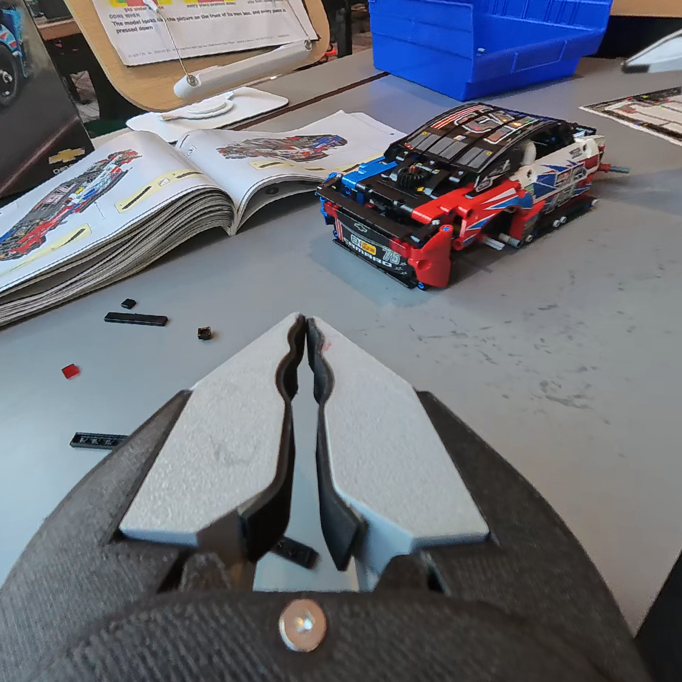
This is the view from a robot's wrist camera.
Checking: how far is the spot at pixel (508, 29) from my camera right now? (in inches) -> 26.9
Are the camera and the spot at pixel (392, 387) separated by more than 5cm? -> Yep
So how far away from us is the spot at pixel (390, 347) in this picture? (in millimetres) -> 244
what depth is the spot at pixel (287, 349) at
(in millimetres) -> 110
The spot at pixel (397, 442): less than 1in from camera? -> Nope
